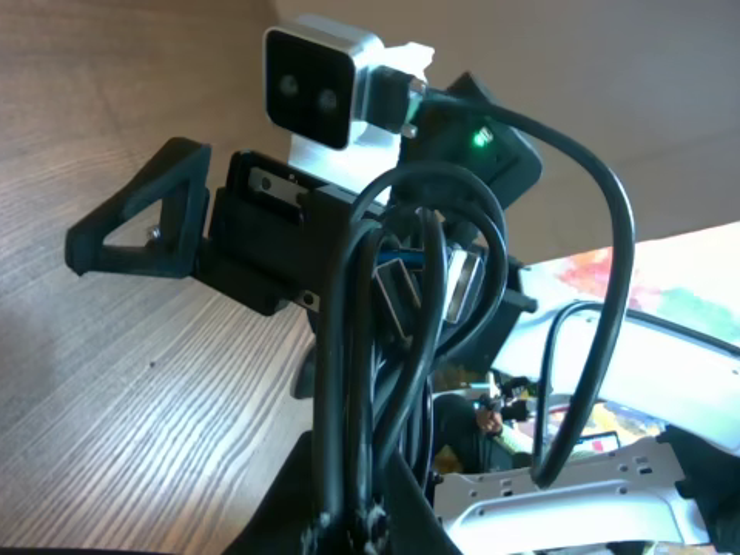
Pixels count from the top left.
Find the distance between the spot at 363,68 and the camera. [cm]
18.5 cm or so.
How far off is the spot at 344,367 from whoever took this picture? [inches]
Estimated at 3.3 in.
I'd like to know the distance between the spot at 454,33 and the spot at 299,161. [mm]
Just about 620 mm.
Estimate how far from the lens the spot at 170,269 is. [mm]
Estimated at 229 mm.
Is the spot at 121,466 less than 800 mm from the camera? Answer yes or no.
Yes
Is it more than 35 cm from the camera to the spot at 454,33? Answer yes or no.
Yes
